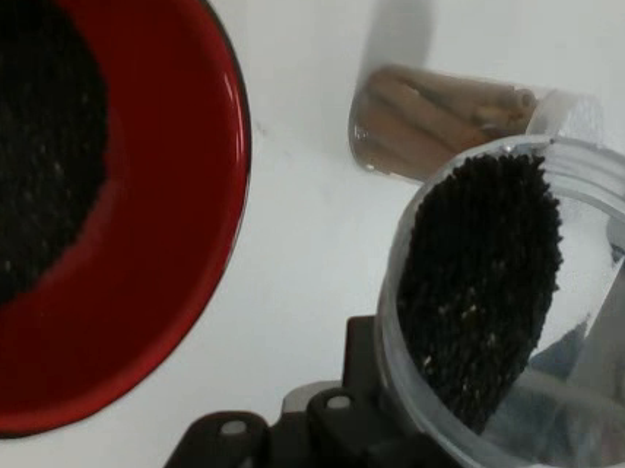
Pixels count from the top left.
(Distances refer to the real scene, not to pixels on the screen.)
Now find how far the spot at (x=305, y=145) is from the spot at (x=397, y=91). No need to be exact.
Roughly 6 cm

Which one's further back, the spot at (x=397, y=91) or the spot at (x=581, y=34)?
The spot at (x=581, y=34)

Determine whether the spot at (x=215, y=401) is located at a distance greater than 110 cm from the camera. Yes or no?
No

